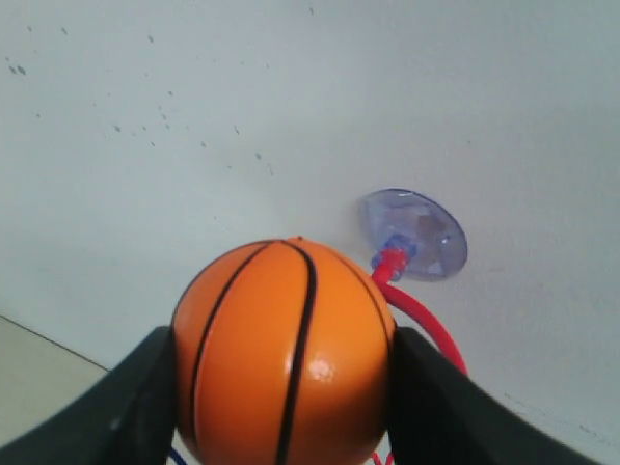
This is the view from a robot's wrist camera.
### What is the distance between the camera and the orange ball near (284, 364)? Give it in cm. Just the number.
9.6

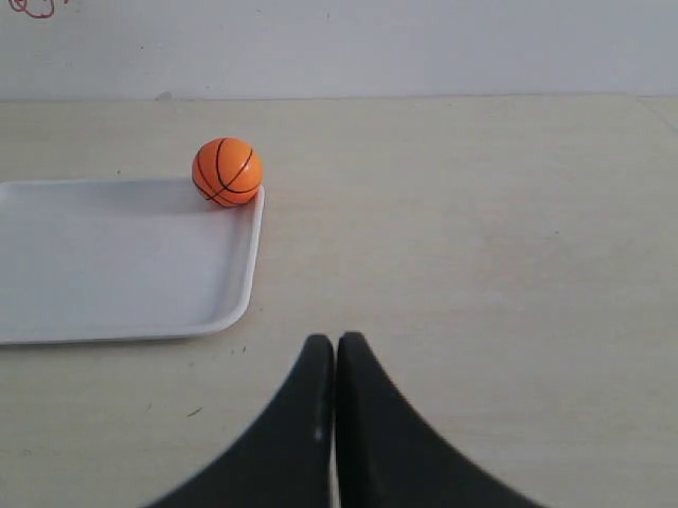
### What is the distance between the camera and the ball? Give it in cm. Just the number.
42.5

